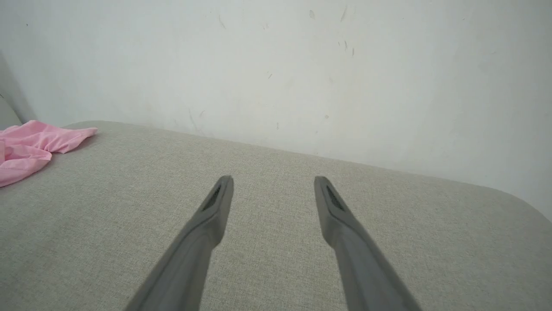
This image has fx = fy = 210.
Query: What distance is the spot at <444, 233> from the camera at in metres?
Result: Roughly 0.288m
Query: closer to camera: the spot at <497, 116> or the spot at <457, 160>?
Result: The spot at <497, 116>
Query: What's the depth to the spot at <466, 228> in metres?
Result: Roughly 0.301m
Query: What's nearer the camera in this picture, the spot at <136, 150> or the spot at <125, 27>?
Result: The spot at <136, 150>
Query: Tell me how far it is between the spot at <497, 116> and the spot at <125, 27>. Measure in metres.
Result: Roughly 0.893m
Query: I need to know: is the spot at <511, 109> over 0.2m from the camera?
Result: Yes
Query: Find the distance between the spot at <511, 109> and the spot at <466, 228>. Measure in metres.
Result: Roughly 0.325m
